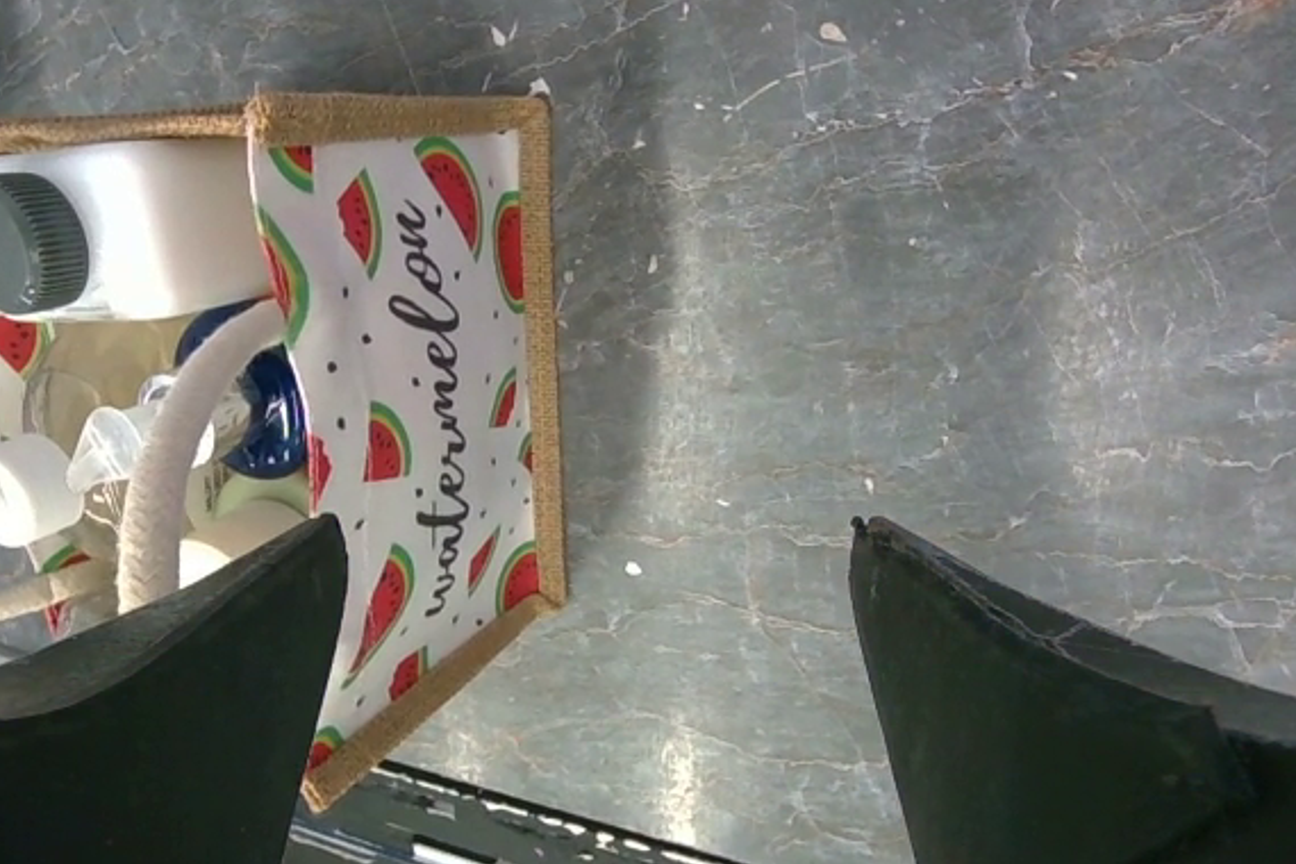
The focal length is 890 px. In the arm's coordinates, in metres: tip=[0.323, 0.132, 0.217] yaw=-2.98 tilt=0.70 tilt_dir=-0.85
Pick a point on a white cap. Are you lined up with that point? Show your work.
White cap: at (10, 496)
Where the gripper would land if lowered straight down: (823, 339)
Offset right in the picture ≈ -0.196 m
Offset up in the picture ≈ -0.030 m
Picture right, in the arm's axes = (cos(yaw), sin(yaw)) = (cos(-2.98), sin(-2.98)) = (-0.987, -0.161)
Picture up, in the arm's axes = (-sin(yaw), cos(yaw)) = (0.161, -0.987)
Move = offset right × picture right + offset up × picture up = -0.196 × (-0.987, -0.161) + (-0.030) × (0.161, -0.987) = (0.189, 0.061) m
New position = tip + move = (0.323, 0.132) + (0.189, 0.061) = (0.512, 0.193) m
Distance to move = √(0.189² + 0.061²) = 0.199 m
Lined up (within 0.02 m)? 0.199 ≥ 0.02, so no
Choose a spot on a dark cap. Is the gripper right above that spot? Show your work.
Dark cap: at (21, 251)
Where the gripper would land if lowered straight down: (823, 339)
Offset right in the picture ≈ -0.167 m
Offset up in the picture ≈ 0.041 m
Picture right, in the arm's axes = (cos(yaw), sin(yaw)) = (cos(-2.98), sin(-2.98)) = (-0.987, -0.161)
Picture up, in the arm's axes = (-sin(yaw), cos(yaw)) = (0.161, -0.987)
Move = offset right × picture right + offset up × picture up = -0.167 × (-0.987, -0.161) + 0.041 × (0.161, -0.987) = (0.171, -0.014) m
New position = tip + move = (0.323, 0.132) + (0.171, -0.014) = (0.494, 0.118) m
Distance to move = √(0.171² + (-0.014)²) = 0.172 m
Lined up (within 0.02 m)? 0.172 ≥ 0.02, so no
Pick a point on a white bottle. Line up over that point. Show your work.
White bottle: at (101, 230)
Where the gripper would land if lowered straight down: (823, 339)
Offset right in the picture ≈ -0.156 m
Offset up in the picture ≈ 0.046 m
Picture right, in the arm's axes = (cos(yaw), sin(yaw)) = (cos(-2.98), sin(-2.98)) = (-0.987, -0.161)
Picture up, in the arm's axes = (-sin(yaw), cos(yaw)) = (0.161, -0.987)
Move = offset right × picture right + offset up × picture up = -0.156 × (-0.987, -0.161) + 0.046 × (0.161, -0.987) = (0.161, -0.020) m
New position = tip + move = (0.323, 0.132) + (0.161, -0.020) = (0.484, 0.112) m
Distance to move = √(0.161² + (-0.020)²) = 0.162 m
Lined up before the move (within 0.02 m)? 0.162 ≥ 0.02, so no
